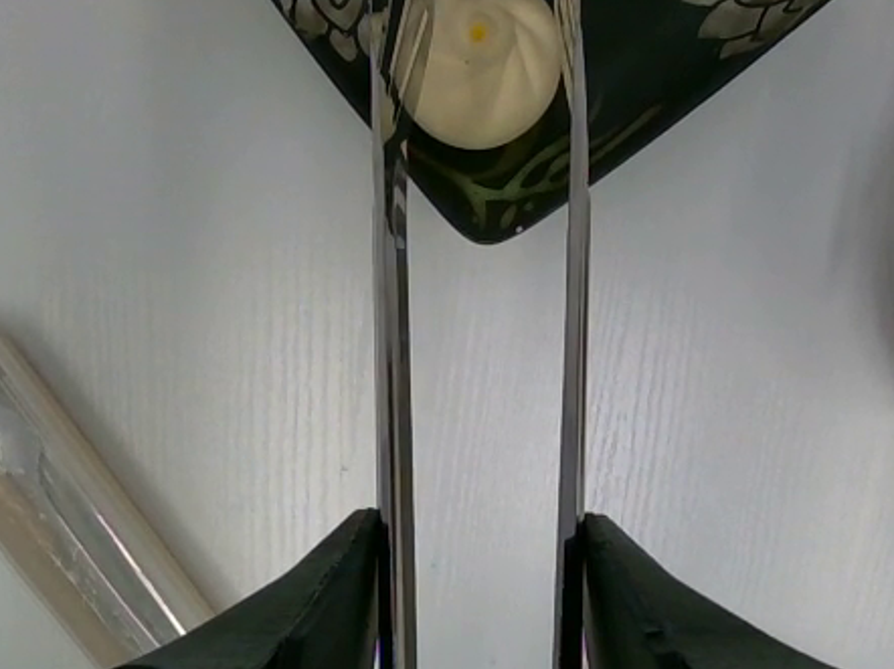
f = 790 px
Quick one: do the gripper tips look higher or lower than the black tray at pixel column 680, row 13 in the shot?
Lower.
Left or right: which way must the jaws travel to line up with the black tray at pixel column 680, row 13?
Right.
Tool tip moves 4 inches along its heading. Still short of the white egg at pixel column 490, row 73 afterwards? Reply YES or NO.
YES.
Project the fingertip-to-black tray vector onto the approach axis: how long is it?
8.4 inches.
